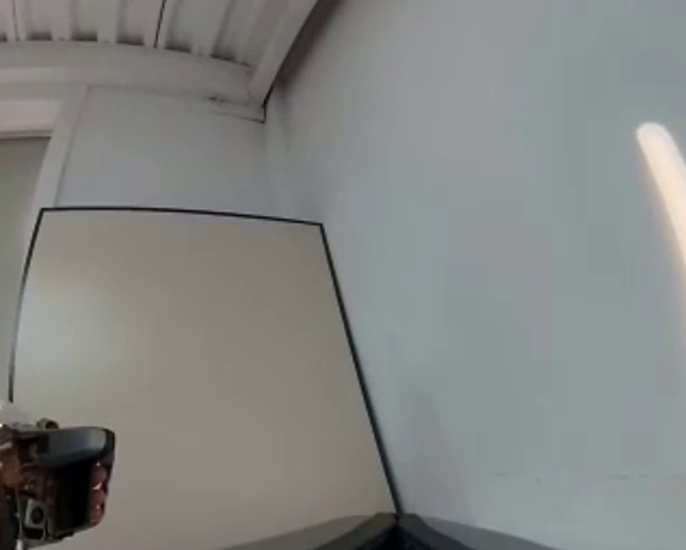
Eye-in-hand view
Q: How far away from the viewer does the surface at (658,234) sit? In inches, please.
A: roughly 13.4 inches
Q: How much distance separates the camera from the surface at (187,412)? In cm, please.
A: roughly 71.5 centimeters
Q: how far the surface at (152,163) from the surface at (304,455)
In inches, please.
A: roughly 56.5 inches
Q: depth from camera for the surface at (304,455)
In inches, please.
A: roughly 29.7 inches
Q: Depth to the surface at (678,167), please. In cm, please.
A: roughly 32.0 centimeters
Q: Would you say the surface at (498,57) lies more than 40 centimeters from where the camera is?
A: yep
